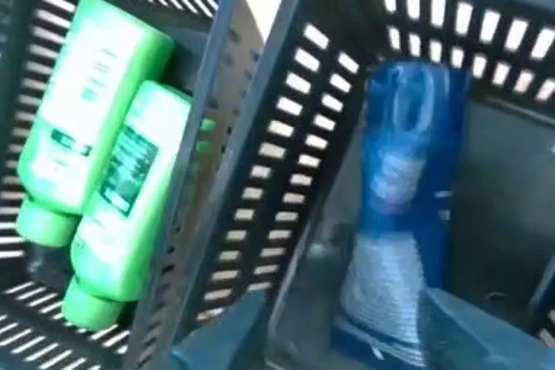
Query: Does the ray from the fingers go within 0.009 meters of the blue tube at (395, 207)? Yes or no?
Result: No
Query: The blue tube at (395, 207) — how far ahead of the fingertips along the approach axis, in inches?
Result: 1.5 inches
